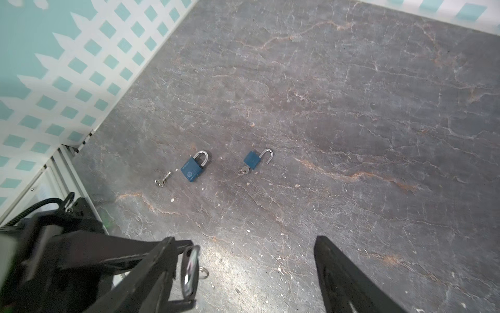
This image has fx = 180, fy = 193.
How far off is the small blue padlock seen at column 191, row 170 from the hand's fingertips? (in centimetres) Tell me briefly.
Looks like 28.6cm.
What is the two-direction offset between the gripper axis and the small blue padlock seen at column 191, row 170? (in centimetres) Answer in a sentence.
Move the gripper 10.7cm left and 10.8cm down.
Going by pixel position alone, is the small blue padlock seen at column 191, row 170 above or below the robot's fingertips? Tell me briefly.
In the picture, the small blue padlock seen at column 191, row 170 is above the robot's fingertips.
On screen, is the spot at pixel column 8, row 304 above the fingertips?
No.
